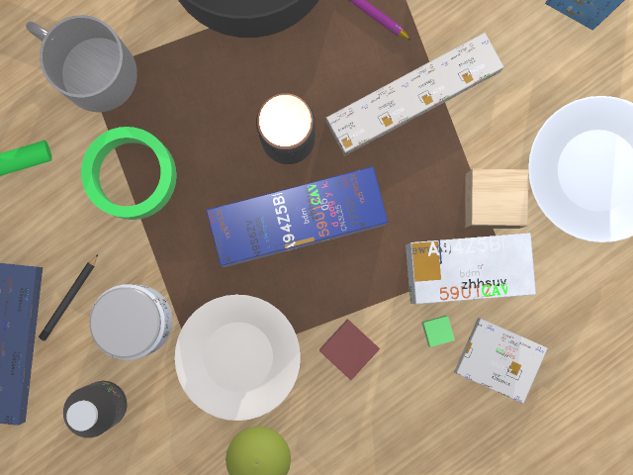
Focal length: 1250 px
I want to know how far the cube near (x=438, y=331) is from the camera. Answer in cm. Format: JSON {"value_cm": 139}
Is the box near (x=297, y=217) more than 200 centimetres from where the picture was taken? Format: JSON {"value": false}
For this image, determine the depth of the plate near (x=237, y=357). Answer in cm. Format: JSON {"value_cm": 142}
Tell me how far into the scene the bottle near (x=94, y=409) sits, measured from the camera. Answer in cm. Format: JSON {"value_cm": 129}
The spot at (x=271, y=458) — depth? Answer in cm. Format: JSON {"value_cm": 135}
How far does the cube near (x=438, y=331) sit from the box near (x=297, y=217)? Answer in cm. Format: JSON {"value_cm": 20}
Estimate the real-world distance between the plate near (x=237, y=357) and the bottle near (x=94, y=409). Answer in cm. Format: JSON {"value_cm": 19}
